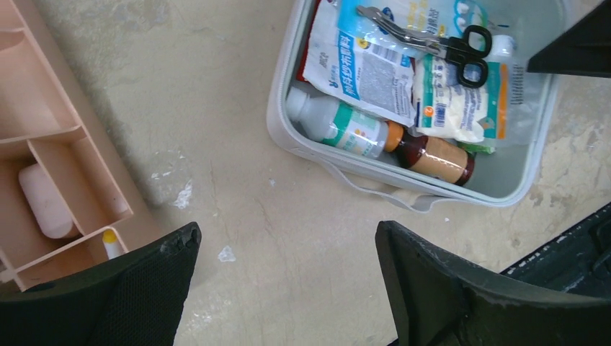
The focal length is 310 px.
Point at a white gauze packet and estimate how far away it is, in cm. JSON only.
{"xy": [355, 70], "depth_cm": 28.3}
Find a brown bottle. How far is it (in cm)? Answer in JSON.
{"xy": [429, 156], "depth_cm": 30.0}
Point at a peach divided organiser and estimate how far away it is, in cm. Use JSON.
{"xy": [54, 137], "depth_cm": 22.9}
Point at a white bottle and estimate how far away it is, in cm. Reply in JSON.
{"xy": [338, 126], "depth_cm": 27.3}
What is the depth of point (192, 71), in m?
0.295
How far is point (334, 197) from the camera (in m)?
0.333
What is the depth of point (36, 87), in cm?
24.4
